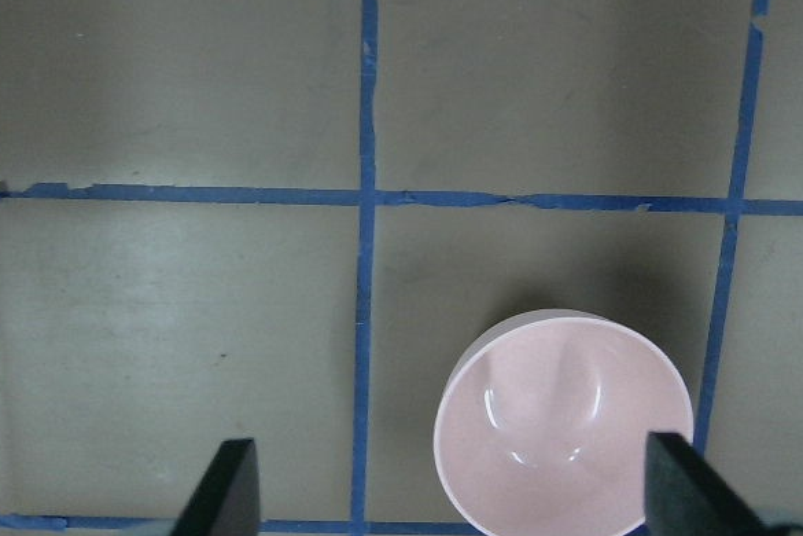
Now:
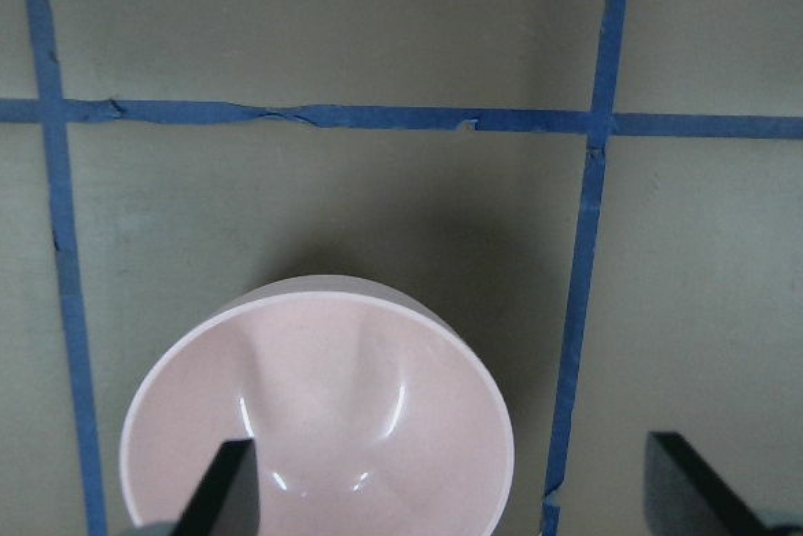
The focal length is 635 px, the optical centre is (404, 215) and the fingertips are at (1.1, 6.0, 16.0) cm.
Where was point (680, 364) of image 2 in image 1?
[790, 379]
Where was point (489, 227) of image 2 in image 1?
[655, 278]
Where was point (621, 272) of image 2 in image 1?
[747, 311]
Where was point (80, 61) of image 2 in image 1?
[389, 165]
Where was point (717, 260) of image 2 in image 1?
out of view
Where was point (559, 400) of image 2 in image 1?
[700, 406]
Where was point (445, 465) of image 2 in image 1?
[633, 445]
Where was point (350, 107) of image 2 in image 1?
[564, 196]
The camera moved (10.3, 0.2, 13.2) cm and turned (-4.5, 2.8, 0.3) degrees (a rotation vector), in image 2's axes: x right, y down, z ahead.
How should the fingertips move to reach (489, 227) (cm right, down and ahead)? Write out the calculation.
Match in image 1: (655, 278)
Lens distortion: small
With the camera's turn undone = (655, 278) rotated by (4.5, -2.8, -0.3) degrees = (619, 226)
Shift in x = 619 - 489 = 130 px
Pixels from centre = 619 - 404 = 215 px
Depth = (focal length * move right - pixels from centre * move ahead) / shift = (635 * 10.3 - 215 * 13.2) / 130 = (6540.5 - 2838) / 130 = 3702.5 / 130 = 28.5 cm
Right of the camera = (x - centre x) * depth / focal length = (489 - 404) * 28.5 / 635 = 3.8 cm
Down from the camera = (y - centre y) * depth / focal length = (227 - 215) * 28.5 / 635 = 0.5 cm
Offset = (right, down, depth) - fingertips = (3.8, 0.5, 28.5) - (1.1, 6.0, 16.0) = (2.7, -5.5, 12.5) cm
Between the fingers? no
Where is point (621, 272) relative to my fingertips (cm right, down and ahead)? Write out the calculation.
Match in image 1: (747, 311)
Lens distortion: small
With the camera's turn undone = (747, 311) rotated by (4.5, -2.8, -0.3) degrees = (706, 257)
Shift in x = 706 - 621 = 85 px
Pixels from centre = 706 - 404 = 302 px
Depth = (focal length * move right - pixels from centre * move ahead) / shift = (635 * 10.3 - 302 * 13.2) / 85 = (6540.5 - 3986.4) / 85 = 2554.1 / 85 = 30.0 cm
Right of the camera = (x - centre x) * depth / focal length = (621 - 404) * 30.0 / 635 = 10.3 cm
Down from the camera = (y - centre y) * depth / focal length = (272 - 215) * 30.0 / 635 = 2.7 cm
Offset = (right, down, depth) - fingertips = (10.3, 2.7, 30.0) - (1.1, 6.0, 16.0) = (9.2, -3.3, 14.0) cm
Between the fingers? no
